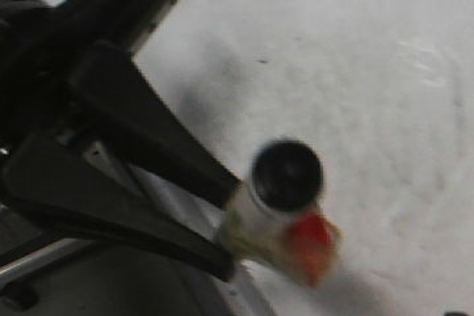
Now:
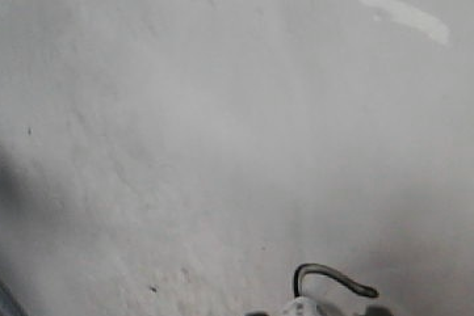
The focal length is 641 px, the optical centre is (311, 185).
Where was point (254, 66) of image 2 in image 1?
out of view
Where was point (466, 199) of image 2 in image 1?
out of view
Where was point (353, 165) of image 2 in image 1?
out of view
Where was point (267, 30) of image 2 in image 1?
out of view
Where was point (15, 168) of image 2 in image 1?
out of view
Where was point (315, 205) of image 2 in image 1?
out of view
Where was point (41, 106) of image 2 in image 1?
out of view
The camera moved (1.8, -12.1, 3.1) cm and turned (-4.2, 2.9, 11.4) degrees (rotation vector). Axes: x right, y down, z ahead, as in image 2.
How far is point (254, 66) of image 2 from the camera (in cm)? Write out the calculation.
Same point in image 1: out of view, so can't triangulate
Estimated depth ≈ 22.5 cm
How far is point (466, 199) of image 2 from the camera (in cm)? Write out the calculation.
Same point in image 1: out of view, so can't triangulate
Estimated depth ≈ 18.2 cm
